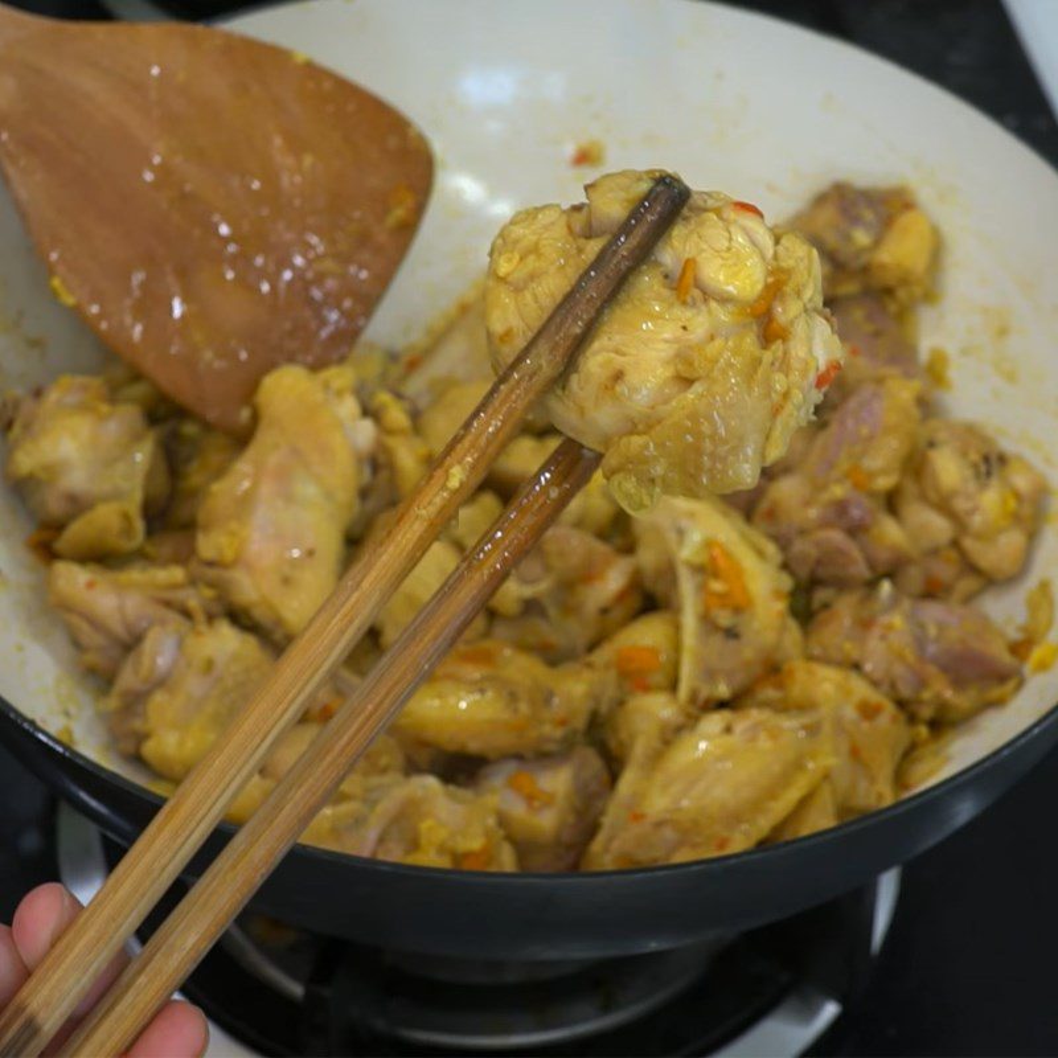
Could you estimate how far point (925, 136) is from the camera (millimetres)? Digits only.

611

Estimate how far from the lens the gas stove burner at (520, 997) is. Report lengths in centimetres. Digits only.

52

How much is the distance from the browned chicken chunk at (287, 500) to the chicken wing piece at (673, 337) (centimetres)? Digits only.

17

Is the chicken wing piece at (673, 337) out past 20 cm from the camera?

yes

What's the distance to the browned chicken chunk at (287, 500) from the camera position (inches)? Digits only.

22

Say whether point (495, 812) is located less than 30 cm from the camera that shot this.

no

